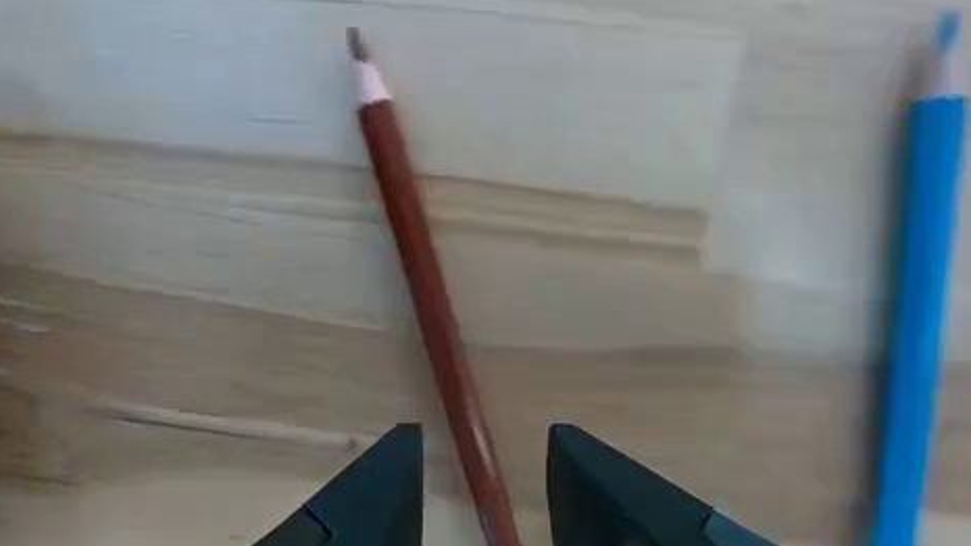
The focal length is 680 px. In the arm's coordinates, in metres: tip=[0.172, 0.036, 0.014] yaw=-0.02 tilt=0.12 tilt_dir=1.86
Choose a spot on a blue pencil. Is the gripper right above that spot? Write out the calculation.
Blue pencil: pixel (913, 274)
Going straight down, the gripper lands at: (488, 393)
Gap right in the image ≈ 0.080 m
Gap up in the image ≈ 0.028 m
Image right, in the arm's axes = (cos(yaw), sin(yaw)) = (cos(-0.02), sin(-0.02)) = (1.000, -0.020)
Image up, in the arm's axes = (-sin(yaw), cos(yaw)) = (0.020, 1.000)
Move = gap right × image right + gap up × image up = 0.080 × (1.000, -0.020) + 0.028 × (0.020, 1.000) = (0.081, 0.026) m
Target = tip + move = (0.172, 0.036) + (0.081, 0.026) = (0.253, 0.062) m
Length of the move = √(0.081² + 0.026²) = 0.085 m
Lined up (within 0.02 m)? 0.085 ≥ 0.02, so no
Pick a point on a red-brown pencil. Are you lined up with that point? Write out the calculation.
Red-brown pencil: pixel (434, 317)
Going straight down, the gripper lands at: (488, 393)
Gap right in the image ≈ -0.011 m
Gap up in the image ≈ 0.017 m
Image right, in the arm's axes = (cos(yaw), sin(yaw)) = (cos(-0.02), sin(-0.02)) = (1.000, -0.020)
Image up, in the arm's axes = (-sin(yaw), cos(yaw)) = (0.020, 1.000)
Move = gap right × image right + gap up × image up = -0.011 × (1.000, -0.020) + 0.017 × (0.020, 1.000) = (-0.011, 0.017) m
Target = tip + move = (0.172, 0.036) + (-0.011, 0.017) = (0.161, 0.053) m
Length of the move = √((-0.011)² + 0.017²) = 0.02025 m
Lined up (within 0.02 m)? 0.02025 ≥ 0.02, so no
